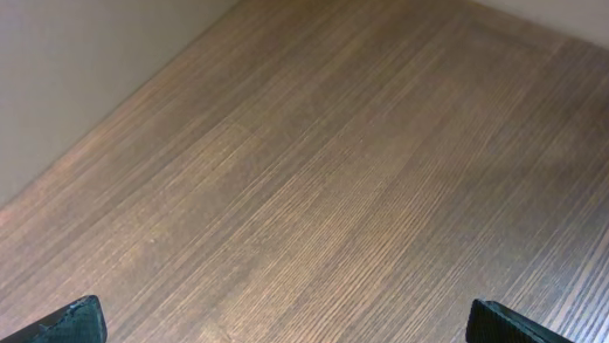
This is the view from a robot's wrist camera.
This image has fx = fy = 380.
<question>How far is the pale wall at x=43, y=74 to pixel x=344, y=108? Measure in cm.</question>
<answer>32.7 centimeters.</answer>
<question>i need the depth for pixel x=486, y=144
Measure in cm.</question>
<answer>39.2 centimeters.</answer>
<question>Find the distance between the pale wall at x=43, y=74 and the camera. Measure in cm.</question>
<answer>39.5 centimeters.</answer>
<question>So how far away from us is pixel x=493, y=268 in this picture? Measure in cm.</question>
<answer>33.2 centimeters.</answer>
